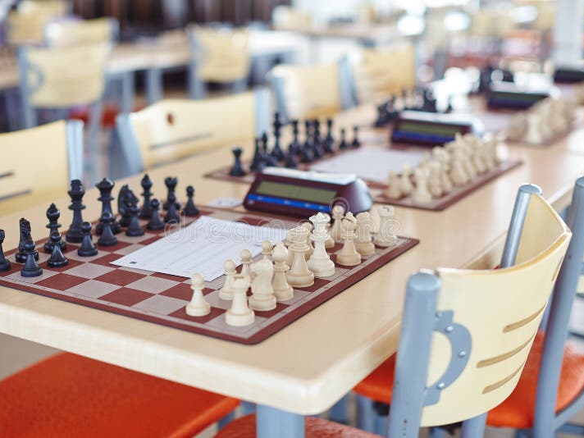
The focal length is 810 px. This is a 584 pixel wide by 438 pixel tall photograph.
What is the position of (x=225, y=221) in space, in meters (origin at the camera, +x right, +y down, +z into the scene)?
(-0.13, 0.00, 1.57)

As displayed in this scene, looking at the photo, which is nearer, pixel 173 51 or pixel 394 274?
pixel 394 274

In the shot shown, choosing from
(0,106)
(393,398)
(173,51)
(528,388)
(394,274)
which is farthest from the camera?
(0,106)

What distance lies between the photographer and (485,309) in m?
1.00

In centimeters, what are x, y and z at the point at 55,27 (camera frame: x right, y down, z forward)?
(-173, -140, 590)

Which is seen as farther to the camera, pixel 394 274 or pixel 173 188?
pixel 173 188

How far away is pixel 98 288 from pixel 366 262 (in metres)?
0.43

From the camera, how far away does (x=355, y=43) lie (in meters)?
7.19

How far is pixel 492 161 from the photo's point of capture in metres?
2.05

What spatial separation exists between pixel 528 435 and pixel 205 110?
1.39 m

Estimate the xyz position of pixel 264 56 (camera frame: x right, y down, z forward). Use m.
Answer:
(-0.23, -1.34, 6.66)

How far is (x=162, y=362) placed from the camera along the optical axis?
1021mm

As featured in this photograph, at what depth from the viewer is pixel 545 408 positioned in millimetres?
1482

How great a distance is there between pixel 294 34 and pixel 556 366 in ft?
19.1

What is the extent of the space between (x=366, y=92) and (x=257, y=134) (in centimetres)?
114

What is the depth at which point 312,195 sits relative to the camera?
157 centimetres

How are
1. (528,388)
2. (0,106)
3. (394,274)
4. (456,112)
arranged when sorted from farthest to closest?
(0,106) > (456,112) > (528,388) > (394,274)

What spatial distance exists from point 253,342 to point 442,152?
0.96 metres

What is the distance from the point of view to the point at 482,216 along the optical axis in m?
1.64

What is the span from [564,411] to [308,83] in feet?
6.40

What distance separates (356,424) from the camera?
7.38 ft

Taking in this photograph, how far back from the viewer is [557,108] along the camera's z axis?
8.58ft

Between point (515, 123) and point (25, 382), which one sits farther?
point (515, 123)
